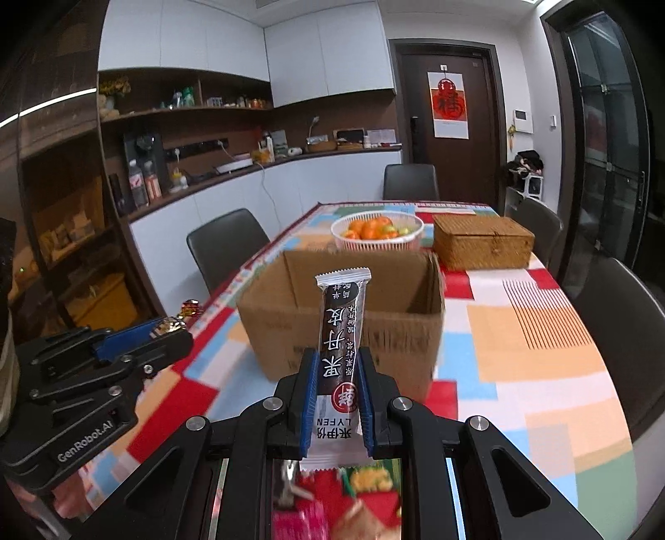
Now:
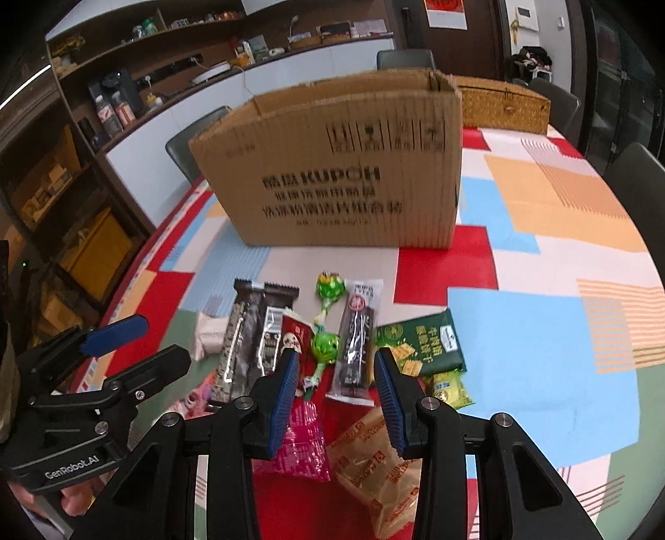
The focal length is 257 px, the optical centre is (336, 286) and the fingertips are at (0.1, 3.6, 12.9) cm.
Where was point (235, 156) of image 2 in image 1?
[275, 328]
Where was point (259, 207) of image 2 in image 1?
[285, 361]
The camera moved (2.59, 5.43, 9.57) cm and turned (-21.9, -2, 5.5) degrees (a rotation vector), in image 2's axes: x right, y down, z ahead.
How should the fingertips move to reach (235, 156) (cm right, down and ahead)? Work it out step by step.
In image 1: (275, 328)
Lens distortion: too large to triangulate
Depth by eye ≈ 18.5 cm
Right of the camera ≈ -8.5 cm
Down from the camera ≈ -11.0 cm
From the fingertips = (right, down, depth) − fingertips = (-8.5, -11.0, 18.5) − (0.1, 3.6, 12.9) = (-8.6, -14.6, 5.6) cm
Between the fingers? no
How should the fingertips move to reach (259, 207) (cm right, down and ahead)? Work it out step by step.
In image 1: (285, 361)
Lens distortion: too large to triangulate
Depth by eye ≈ 23.4 cm
Right of the camera ≈ -7.5 cm
Down from the camera ≈ -7.6 cm
From the fingertips = (right, down, depth) − fingertips = (-7.5, -7.6, 23.4) − (0.1, 3.6, 12.9) = (-7.6, -11.2, 10.5) cm
Between the fingers? no
